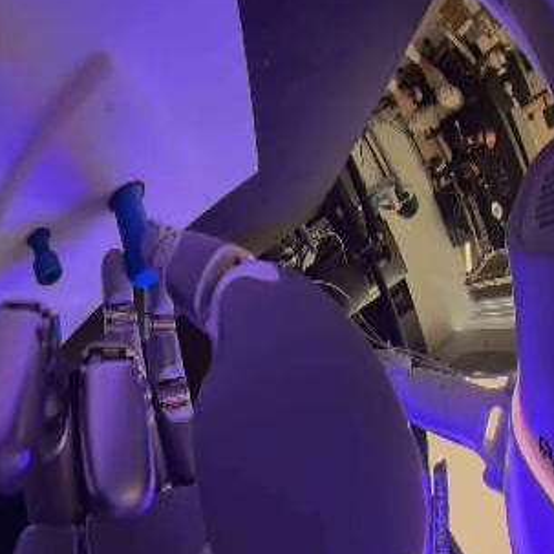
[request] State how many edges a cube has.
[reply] A cube has 12 edges.
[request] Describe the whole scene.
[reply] A robotic hand with metallic fingers is close to a pale panel that has blue pegs sticking out of it, all under purple-blue light. On the right are a cluttered, warmly lit room and part of a smooth, rounded machine body.
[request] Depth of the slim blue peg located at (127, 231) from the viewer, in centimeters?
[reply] 10.7 centimetres
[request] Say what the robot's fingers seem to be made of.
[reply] They seem to be made of metal or hard plastic with a metallic finish.
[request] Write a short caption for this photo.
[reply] Robot hand reaching toward a peg
